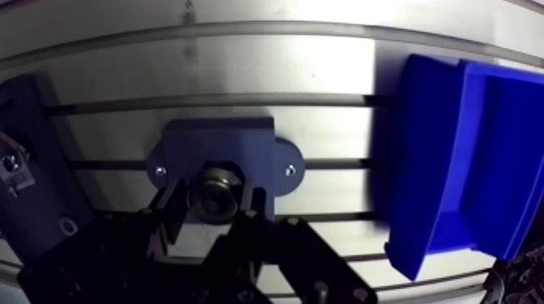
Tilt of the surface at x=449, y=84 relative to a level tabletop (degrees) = 84
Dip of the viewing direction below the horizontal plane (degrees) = 66
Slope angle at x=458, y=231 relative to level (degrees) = 65
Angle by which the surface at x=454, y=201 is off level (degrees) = 2
